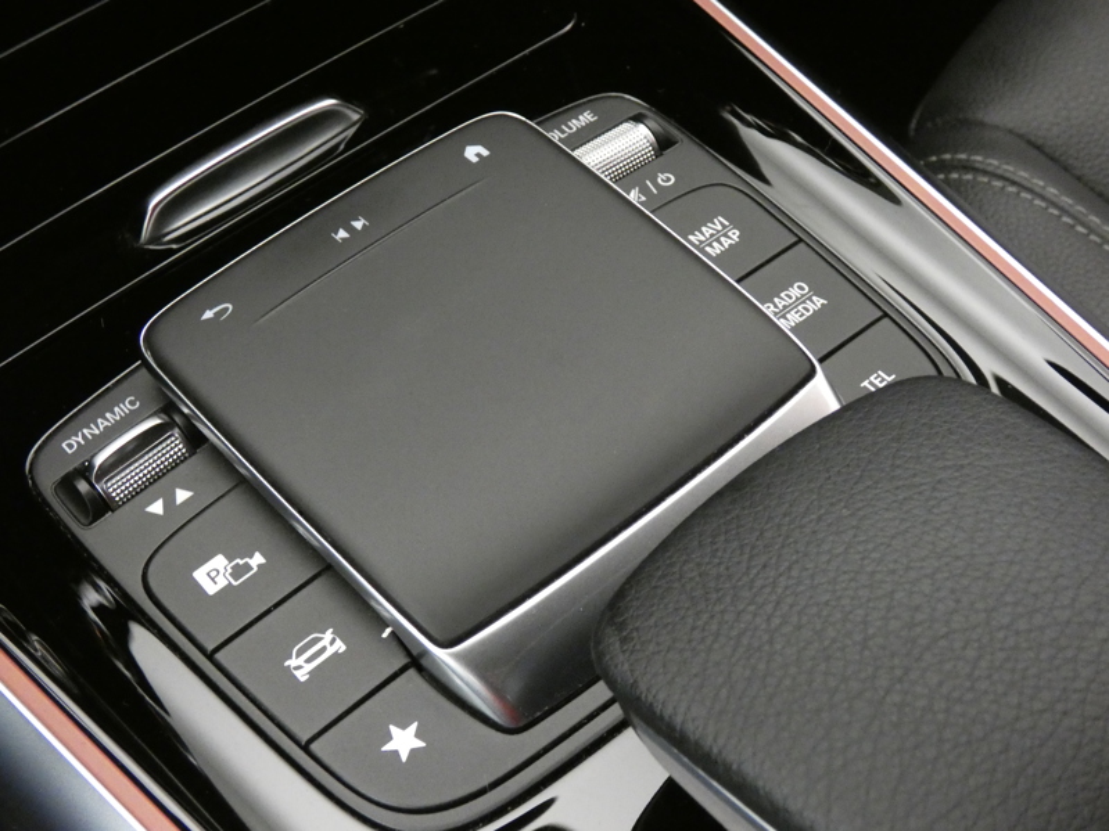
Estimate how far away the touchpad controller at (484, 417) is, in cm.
29.5
